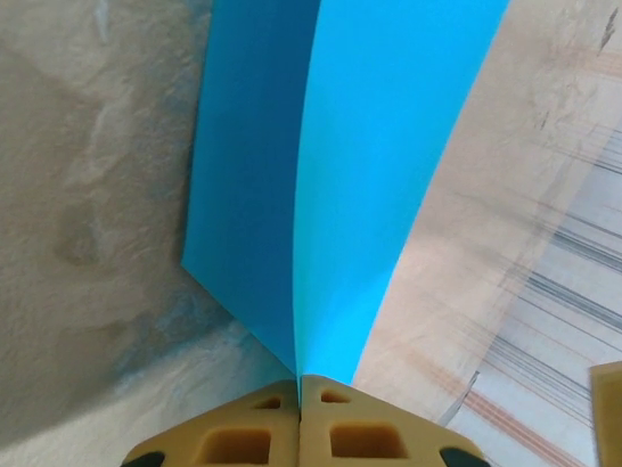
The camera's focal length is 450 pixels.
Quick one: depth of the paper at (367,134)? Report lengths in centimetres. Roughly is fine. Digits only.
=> 11
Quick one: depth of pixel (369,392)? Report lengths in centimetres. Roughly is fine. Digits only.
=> 24
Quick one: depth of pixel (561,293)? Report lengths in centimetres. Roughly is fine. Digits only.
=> 63
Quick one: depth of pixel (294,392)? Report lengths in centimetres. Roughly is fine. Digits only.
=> 8
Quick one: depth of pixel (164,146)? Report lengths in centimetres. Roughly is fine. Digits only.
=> 7
